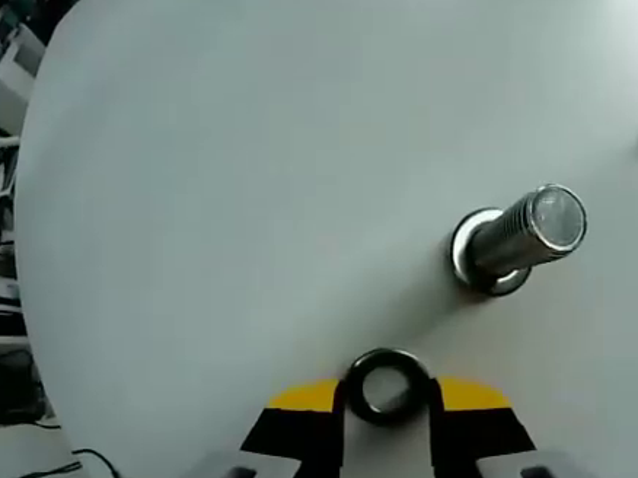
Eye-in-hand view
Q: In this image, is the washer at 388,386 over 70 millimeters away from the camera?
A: Yes
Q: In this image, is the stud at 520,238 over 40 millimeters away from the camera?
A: Yes
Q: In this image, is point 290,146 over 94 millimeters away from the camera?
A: Yes
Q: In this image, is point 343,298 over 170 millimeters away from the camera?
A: No
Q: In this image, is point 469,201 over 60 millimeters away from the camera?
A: Yes
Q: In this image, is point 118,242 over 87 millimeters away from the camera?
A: Yes
